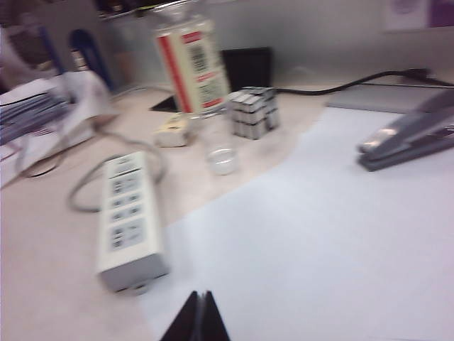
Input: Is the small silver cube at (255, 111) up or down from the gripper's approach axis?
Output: Down
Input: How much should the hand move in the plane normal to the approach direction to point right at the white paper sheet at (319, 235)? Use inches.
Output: 3.4 in to the right / 4.9 in down
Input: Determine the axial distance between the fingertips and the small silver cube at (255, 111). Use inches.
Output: 14.8 in
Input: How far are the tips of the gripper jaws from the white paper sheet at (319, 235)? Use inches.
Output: 8.6 in
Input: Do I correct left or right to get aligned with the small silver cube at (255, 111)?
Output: Right
